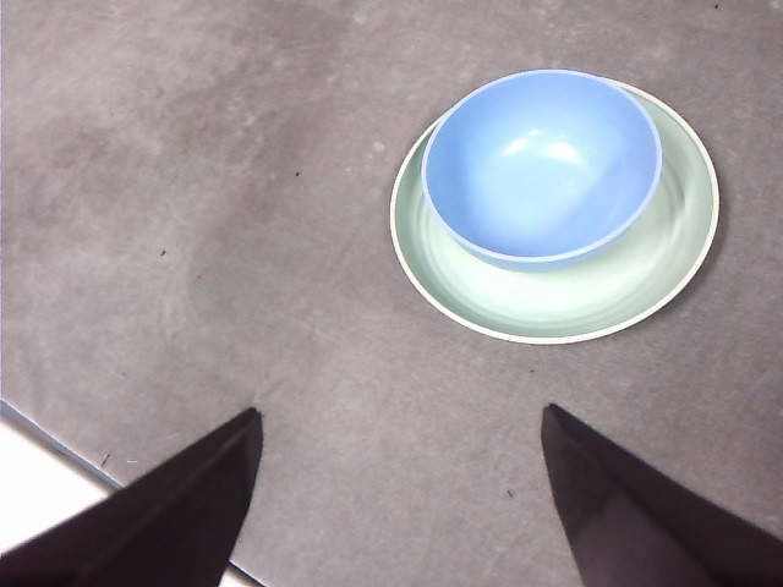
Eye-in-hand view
**Question:** teleop check: sideways distance from claw to the bowl seen at [541, 165], in inches? Tell me briefly.
**Answer:** Something like 3.8 inches to the right.

**Question:** how far the plate seen at [575, 295] from gripper fingers
Answer in inches. Answer in a sentence.
**Answer:** Distance is 9.5 inches.

**Question:** how far ahead along the gripper direction is the bowl seen at [541, 165]
Answer in inches. Tell me briefly.
**Answer:** About 11.3 inches.

